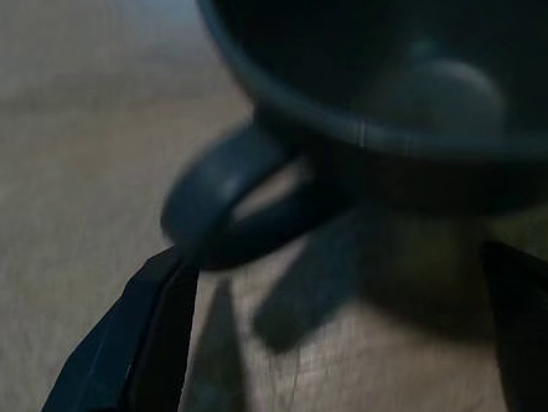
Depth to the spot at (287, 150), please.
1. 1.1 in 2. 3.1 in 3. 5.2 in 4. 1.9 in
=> 2
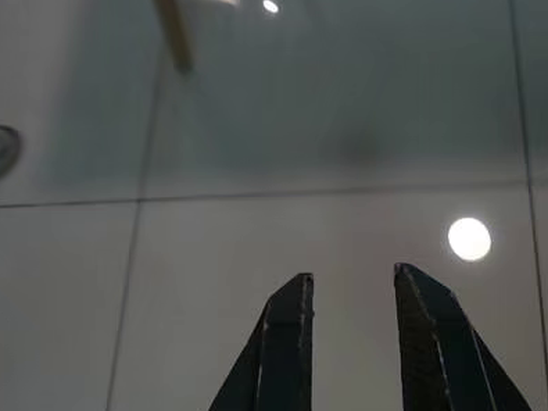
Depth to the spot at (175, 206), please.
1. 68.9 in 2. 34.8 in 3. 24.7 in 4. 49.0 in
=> 2
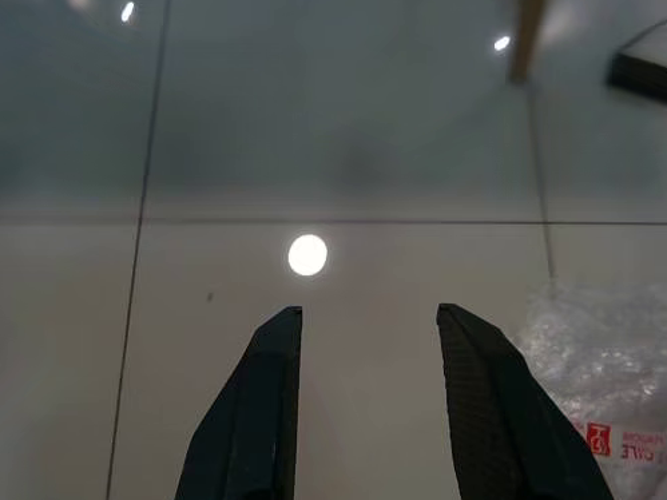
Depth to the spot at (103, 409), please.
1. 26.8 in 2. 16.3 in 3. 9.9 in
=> 1
